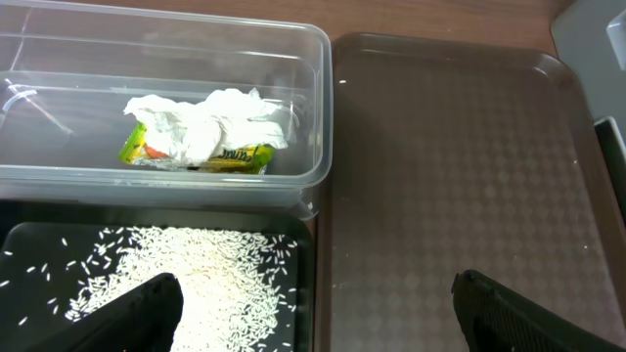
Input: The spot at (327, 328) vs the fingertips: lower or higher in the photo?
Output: lower
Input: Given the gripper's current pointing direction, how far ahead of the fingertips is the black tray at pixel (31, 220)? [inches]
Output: 6.0in
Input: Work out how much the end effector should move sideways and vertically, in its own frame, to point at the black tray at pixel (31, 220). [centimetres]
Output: 24.2cm left; 8.0cm down
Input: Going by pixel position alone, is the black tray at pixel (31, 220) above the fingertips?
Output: yes
